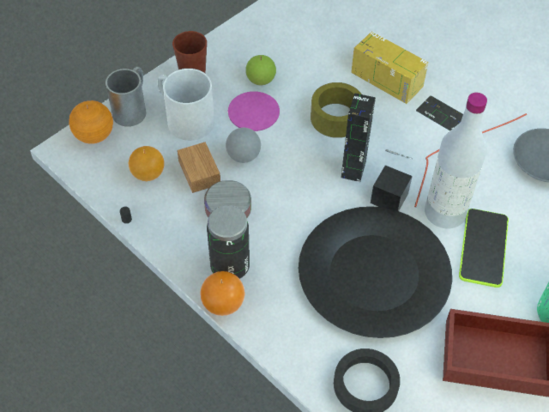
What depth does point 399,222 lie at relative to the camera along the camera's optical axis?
5.173 feet

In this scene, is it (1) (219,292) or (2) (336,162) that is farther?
(2) (336,162)

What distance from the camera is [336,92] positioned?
173.3 cm

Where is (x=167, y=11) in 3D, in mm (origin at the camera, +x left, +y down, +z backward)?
(351, -639, -2880)

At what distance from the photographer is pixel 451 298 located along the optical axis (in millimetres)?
1500

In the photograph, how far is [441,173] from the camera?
4.864 ft

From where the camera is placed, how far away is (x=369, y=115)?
1500mm

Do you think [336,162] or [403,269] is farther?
[336,162]

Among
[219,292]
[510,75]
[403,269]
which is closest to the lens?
[219,292]

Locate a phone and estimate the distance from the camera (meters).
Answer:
(484, 248), 1.550 meters

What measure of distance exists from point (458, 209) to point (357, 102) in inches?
10.21

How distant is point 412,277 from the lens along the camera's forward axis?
1.52m

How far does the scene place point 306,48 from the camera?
6.073ft

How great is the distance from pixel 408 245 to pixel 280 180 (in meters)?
0.27

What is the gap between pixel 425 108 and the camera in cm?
175.3

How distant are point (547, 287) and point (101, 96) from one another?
1633 mm

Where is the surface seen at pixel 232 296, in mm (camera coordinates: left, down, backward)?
(69, 148, -1431)

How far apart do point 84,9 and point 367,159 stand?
1553mm
